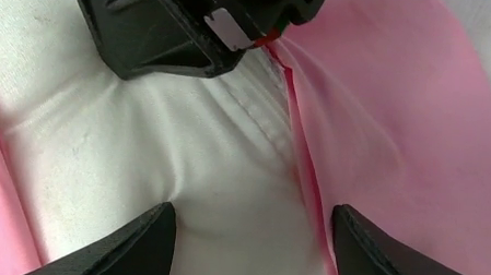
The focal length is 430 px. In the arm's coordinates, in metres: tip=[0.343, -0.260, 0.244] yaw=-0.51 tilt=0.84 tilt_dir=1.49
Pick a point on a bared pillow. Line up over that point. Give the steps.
Bared pillow: pixel (140, 147)
Spot straight below the gripper: (253, 210)
Offset right in the image ≈ -0.029 m
Offset up in the image ≈ 0.023 m
Image right, in the arm's axes = (cos(yaw), sin(yaw)) = (cos(-0.51), sin(-0.51)) = (0.873, -0.488)
Image up, in the arm's axes = (-sin(yaw), cos(yaw)) = (0.488, 0.873)
Move = offset right × image right + offset up × image up = -0.029 × (0.873, -0.488) + 0.023 × (0.488, 0.873) = (-0.014, 0.034) m
New position = tip + move = (0.343, -0.260) + (-0.014, 0.034) = (0.329, -0.226) m
Distance to move = √((-0.014)² + 0.034²) = 0.037 m
Lined up to begin with (within 0.02 m)? 0.037 ≥ 0.02, so no
